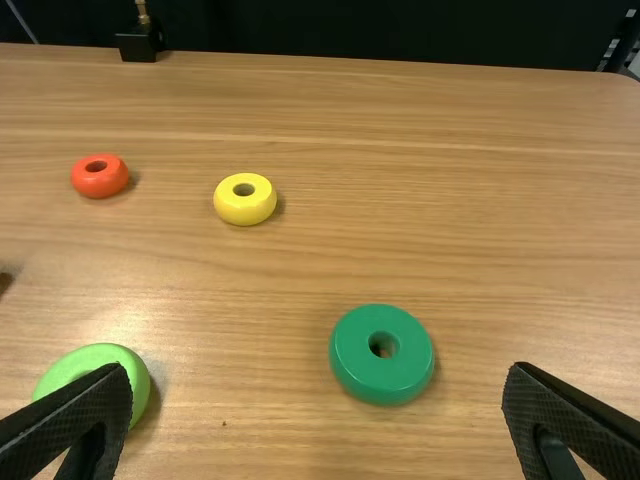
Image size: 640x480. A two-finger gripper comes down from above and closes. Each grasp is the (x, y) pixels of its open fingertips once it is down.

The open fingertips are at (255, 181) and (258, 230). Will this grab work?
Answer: Yes

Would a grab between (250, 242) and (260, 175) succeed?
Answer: Yes

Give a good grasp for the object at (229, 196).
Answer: [[202, 209], [289, 201]]

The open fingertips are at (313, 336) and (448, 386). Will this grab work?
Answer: Yes

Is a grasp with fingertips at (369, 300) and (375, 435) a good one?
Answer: Yes

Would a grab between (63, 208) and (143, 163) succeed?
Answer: Yes

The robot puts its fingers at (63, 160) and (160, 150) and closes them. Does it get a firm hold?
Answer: No

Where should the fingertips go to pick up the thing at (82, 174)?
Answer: [[61, 195], [142, 171]]

